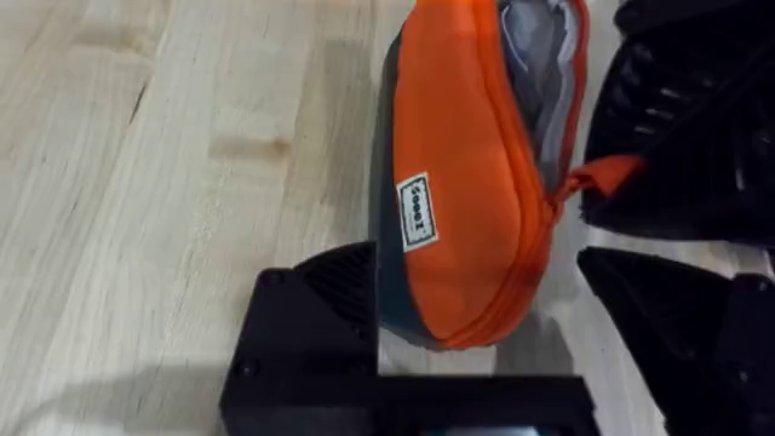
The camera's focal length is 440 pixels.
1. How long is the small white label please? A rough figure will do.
Probably 4 cm.
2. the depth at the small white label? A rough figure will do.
Close to 22 cm.
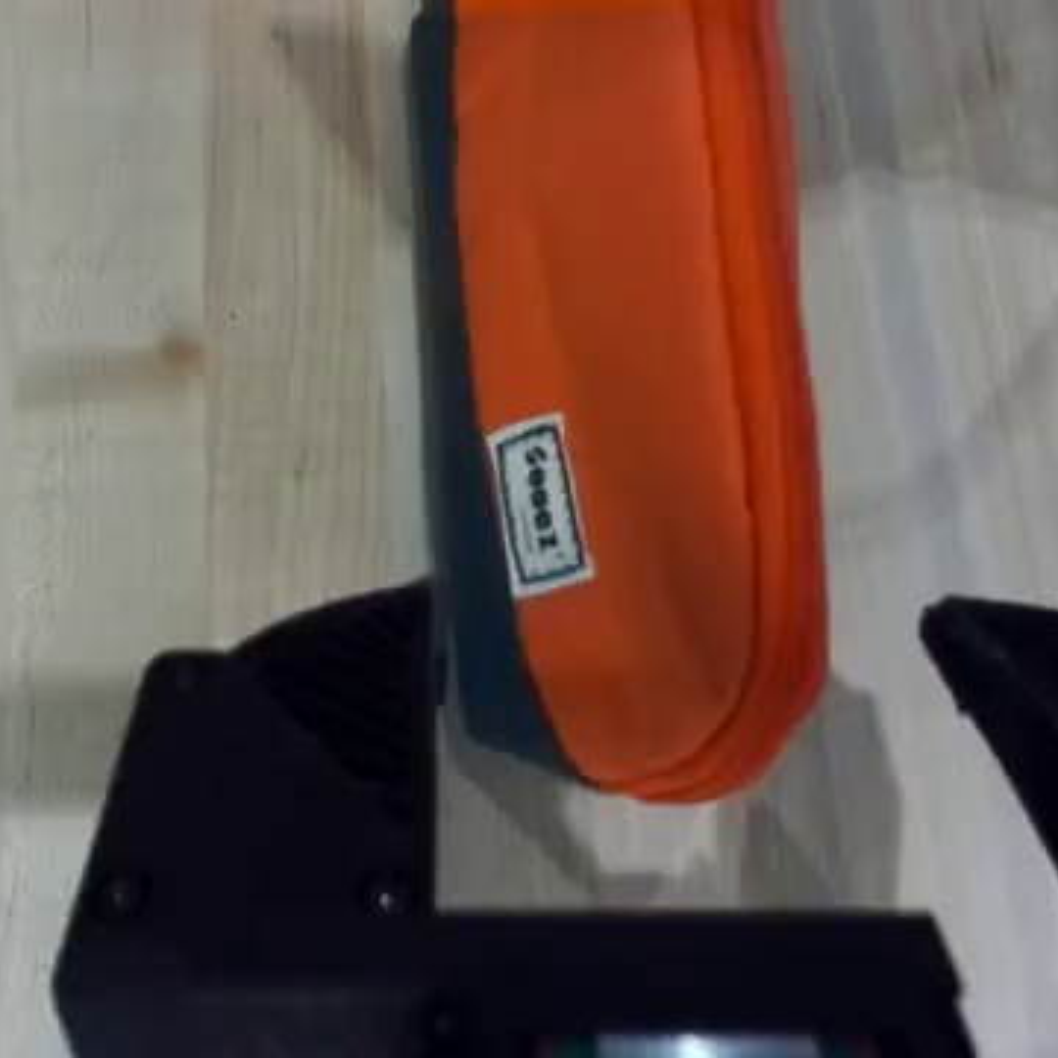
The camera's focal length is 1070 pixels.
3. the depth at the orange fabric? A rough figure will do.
Close to 21 cm.
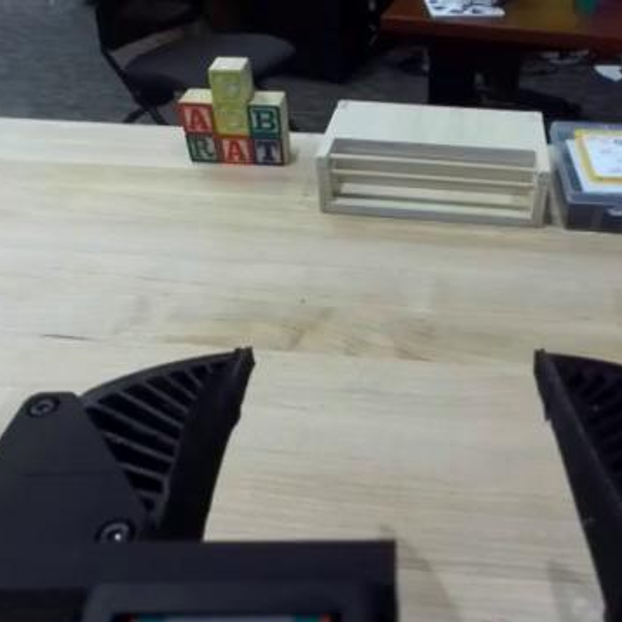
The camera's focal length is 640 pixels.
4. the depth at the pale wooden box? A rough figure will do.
Close to 52 cm.
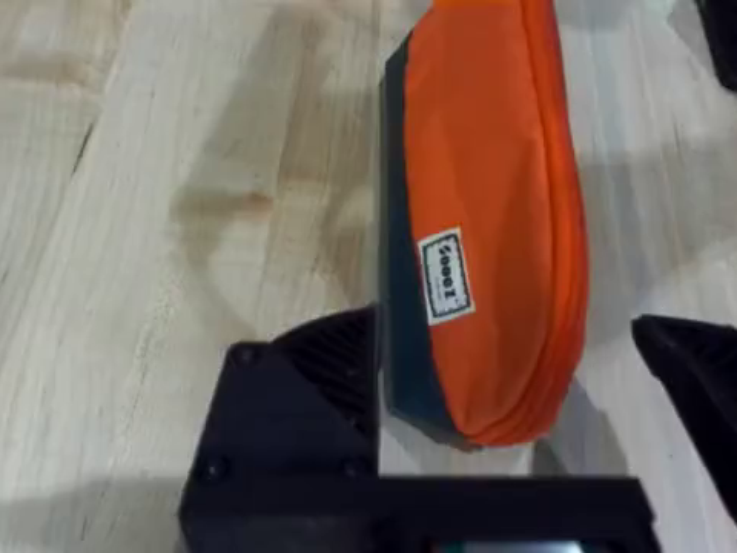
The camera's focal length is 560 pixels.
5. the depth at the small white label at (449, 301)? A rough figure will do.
Close to 21 cm.
